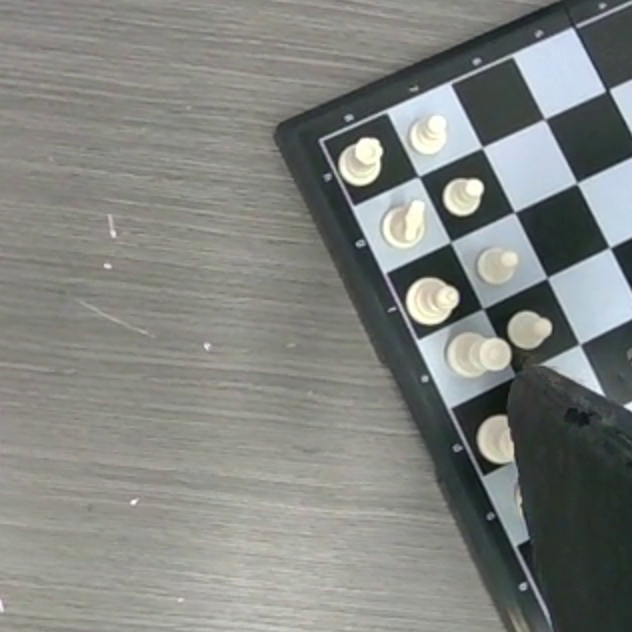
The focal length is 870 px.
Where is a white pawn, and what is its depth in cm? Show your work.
Pixel: (479, 353)
Opposite edges: (447, 355), (511, 355)
Span in pixels = 511 - 447 = 64 px
Actual span ≈ 2.6 cm
Depth = focal length * actual span / span in pixels = 870 * 2.6 / 64 = 35.3 cm
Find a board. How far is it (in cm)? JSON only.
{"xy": [615, 103], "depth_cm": 38.3}
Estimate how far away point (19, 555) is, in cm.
36.4
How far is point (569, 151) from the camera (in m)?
0.38
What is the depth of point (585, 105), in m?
0.38
